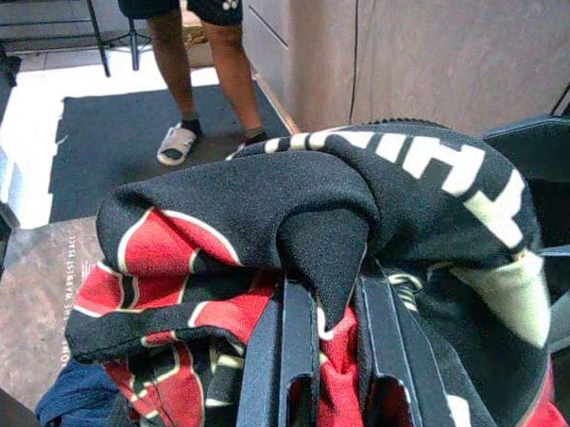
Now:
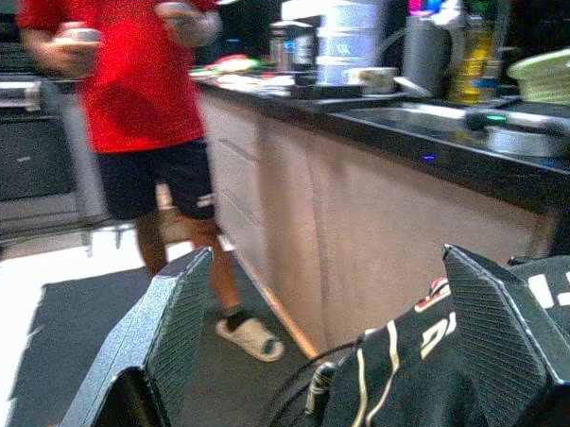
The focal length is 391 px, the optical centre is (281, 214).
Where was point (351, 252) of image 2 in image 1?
[386, 64]
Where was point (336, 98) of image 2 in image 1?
out of view
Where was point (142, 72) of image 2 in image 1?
out of view
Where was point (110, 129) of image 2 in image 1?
out of view
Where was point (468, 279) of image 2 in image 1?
on the gripper
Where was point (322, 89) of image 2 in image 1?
out of view
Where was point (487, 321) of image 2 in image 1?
on the gripper
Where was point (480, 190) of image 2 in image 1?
out of view
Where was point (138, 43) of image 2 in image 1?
out of view
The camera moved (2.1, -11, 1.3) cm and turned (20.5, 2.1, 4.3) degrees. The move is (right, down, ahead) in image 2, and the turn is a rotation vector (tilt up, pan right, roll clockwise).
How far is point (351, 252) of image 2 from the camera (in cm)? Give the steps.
Same point in image 1: (386, 64)
Lens distortion: small
Corrected for the turn = (386, 64) rotated by (-20.5, -2.1, -4.3) degrees = (358, 205)
Parallax in y = 205 - 252 = -47 px
Pixels from centre = 205 - 214 = -9 px
Depth = (focal length * move down - pixels from centre * move ahead) / parallax = (391 * (-11) - (-9) * 1.3) / (-47) = (-4301 - (-11.7)) / (-47) = -4289.3 / (-47) = 91.3 cm
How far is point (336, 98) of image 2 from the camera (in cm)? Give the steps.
Same point in image 1: out of view, so can't triangulate
Estimated depth: about 95.8 cm
